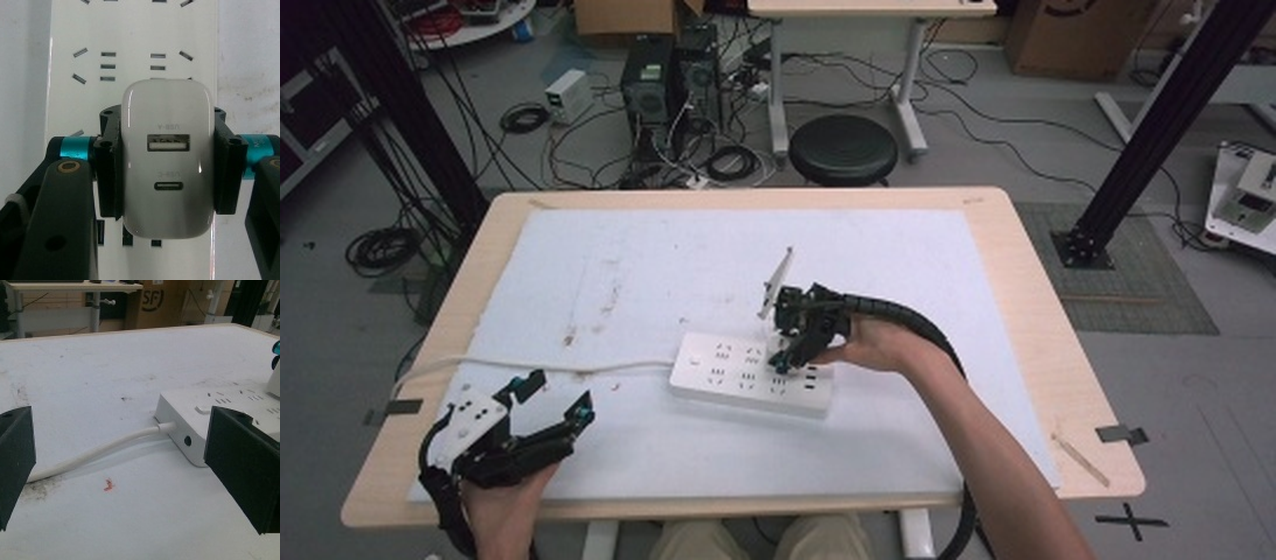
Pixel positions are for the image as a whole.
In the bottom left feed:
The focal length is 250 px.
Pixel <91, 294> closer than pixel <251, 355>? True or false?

False

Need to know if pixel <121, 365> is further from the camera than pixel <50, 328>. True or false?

False

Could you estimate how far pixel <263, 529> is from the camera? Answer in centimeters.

8.2 cm

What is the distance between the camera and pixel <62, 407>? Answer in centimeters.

27.5 cm

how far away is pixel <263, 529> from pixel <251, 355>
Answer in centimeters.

49.4 cm

